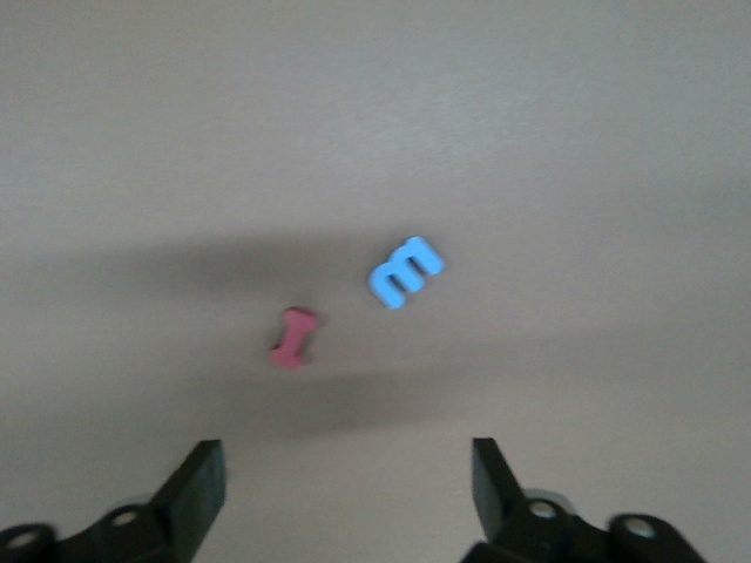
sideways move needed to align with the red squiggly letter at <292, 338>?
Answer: About 34 millimeters to the left, I think.
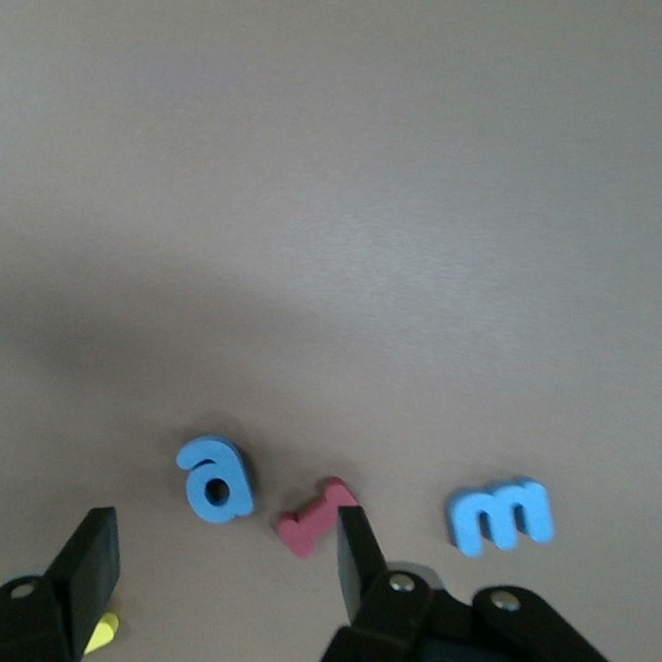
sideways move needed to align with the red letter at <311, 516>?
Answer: About 30 millimeters to the right, I think.
